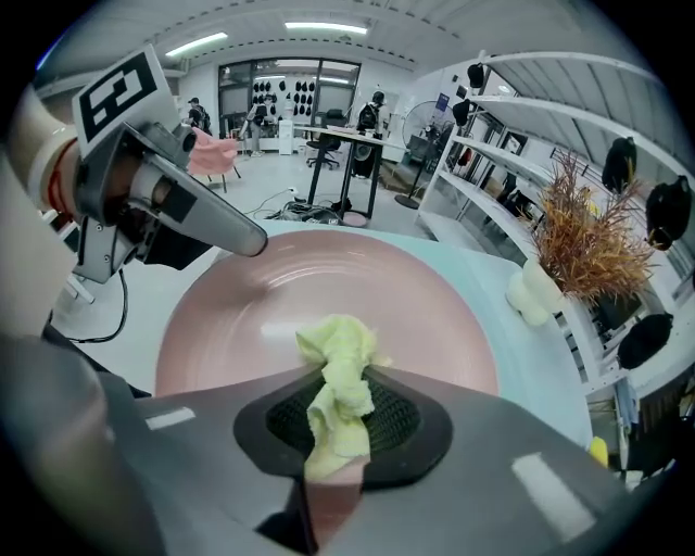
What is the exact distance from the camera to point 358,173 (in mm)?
2706

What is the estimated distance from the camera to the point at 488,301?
7.73 inches

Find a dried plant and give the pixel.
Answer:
[581,234]

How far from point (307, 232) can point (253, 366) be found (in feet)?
0.41

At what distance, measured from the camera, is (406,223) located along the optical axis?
1759mm

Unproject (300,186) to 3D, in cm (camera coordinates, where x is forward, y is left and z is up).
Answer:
(198.0, 59.9, 128.3)

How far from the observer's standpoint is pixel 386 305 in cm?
15.5

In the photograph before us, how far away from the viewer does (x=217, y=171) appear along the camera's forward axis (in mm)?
1440

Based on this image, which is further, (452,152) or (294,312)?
(452,152)

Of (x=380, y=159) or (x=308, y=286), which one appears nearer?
(x=308, y=286)

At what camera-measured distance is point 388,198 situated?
7.148ft

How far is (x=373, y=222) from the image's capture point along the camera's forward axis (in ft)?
5.32

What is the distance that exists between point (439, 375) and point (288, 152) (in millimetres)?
4623

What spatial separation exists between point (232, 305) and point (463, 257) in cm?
33.4

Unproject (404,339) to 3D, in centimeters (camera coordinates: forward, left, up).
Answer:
(13.7, -5.4, -5.2)

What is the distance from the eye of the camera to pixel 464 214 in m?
1.64

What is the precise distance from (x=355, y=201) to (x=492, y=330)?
205.0cm

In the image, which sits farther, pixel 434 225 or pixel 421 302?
pixel 434 225
